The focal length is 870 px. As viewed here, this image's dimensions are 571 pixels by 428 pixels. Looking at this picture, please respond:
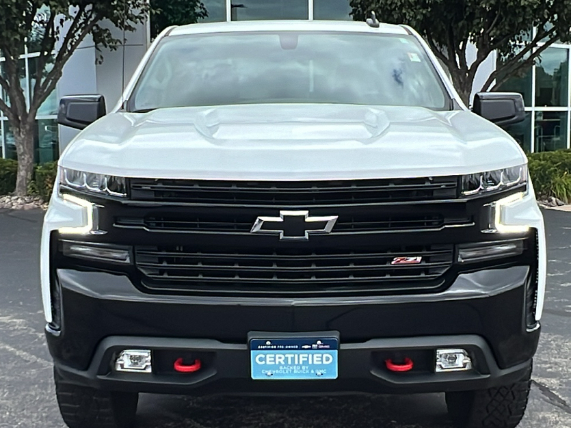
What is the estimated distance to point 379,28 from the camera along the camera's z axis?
5131mm

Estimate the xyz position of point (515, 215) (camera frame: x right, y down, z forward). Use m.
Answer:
(0.85, 0.00, 3.23)

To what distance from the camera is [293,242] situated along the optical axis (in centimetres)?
308

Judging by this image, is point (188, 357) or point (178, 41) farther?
point (178, 41)

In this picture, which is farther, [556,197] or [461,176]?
[556,197]

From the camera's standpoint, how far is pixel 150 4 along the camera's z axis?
46.3 ft

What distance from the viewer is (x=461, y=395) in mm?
3789

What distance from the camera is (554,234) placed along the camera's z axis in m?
9.97

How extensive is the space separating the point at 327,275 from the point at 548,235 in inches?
289

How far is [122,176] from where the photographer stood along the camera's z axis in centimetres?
314

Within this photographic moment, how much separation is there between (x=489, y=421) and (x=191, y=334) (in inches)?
57.6

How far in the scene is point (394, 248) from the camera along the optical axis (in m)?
3.15

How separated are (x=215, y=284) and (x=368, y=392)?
27.1 inches

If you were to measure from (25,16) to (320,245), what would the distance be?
35.0 feet

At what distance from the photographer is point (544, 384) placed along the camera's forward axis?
4.57 meters

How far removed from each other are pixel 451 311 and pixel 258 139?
954mm

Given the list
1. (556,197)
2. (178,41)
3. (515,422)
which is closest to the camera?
(515,422)

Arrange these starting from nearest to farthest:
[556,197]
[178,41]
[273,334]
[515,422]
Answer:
[273,334] → [515,422] → [178,41] → [556,197]

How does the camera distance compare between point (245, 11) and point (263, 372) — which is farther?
point (245, 11)

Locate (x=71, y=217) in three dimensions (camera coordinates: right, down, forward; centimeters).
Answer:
(-79, 1, 322)

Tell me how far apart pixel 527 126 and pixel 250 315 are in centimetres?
1531

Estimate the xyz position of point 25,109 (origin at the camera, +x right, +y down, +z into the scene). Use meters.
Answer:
(-4.18, -1.69, 14.07)

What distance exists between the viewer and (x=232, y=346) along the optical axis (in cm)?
308
